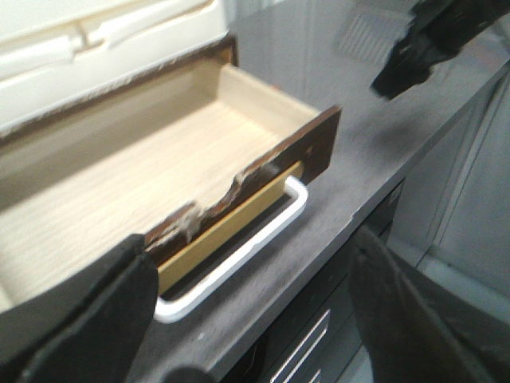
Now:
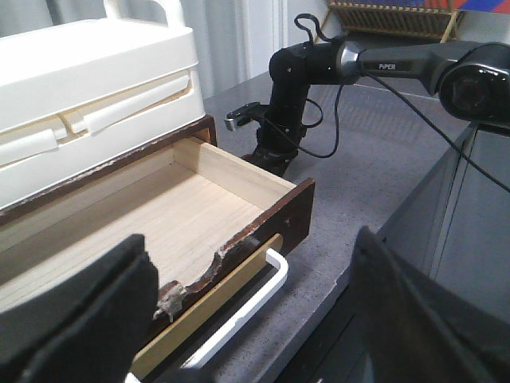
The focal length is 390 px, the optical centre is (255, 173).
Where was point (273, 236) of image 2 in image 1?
[293, 165]
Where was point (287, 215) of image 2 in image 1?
[308, 144]
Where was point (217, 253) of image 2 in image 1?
[236, 177]
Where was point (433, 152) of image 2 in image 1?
[465, 90]
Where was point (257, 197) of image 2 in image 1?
[279, 125]
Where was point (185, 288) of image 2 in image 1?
[203, 211]
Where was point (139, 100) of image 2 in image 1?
[158, 13]
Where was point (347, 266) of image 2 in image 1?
[364, 203]
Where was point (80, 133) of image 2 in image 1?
[96, 45]
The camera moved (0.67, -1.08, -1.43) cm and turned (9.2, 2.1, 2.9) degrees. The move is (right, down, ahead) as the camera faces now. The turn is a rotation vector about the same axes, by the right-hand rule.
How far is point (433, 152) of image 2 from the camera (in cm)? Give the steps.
Same point in image 1: (465, 90)
Lens distortion: small
Without the rotation = (465, 90) rotated by (-9.2, -2.1, -2.9) degrees = (440, 145)
Disparity in x = 440 - 433 = 7 px, too small to triangulate
Estimated depth ≈ 78.0 cm
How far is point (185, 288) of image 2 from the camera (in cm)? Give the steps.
Same point in image 1: (203, 211)
Lens distortion: small
Without the rotation = (203, 211) rotated by (-9.2, -2.1, -2.9) degrees = (190, 279)
Disparity in y = 279 - 288 = -9 px, too small to triangulate
Estimated depth ≈ 30.9 cm
